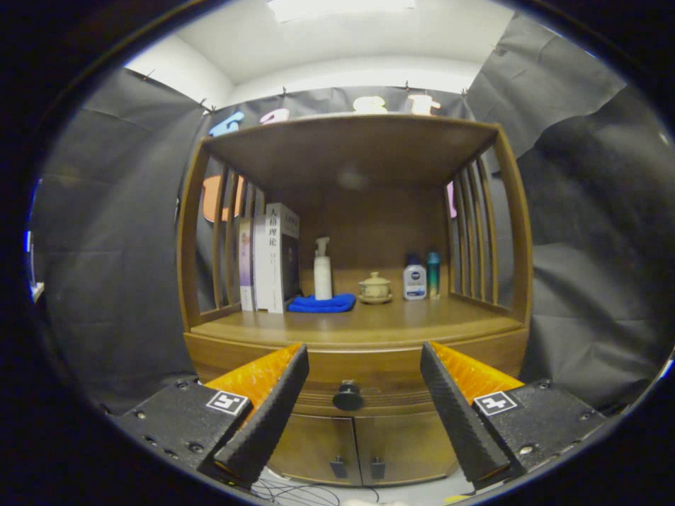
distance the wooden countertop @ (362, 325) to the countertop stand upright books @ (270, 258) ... 0.250 m
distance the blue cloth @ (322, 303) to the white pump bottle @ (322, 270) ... 0.130 m
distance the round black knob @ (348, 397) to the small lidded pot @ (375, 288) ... 0.340 m
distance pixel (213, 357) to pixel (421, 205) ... 0.649 m
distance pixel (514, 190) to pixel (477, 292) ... 0.276 m
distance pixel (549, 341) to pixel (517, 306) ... 0.638 m
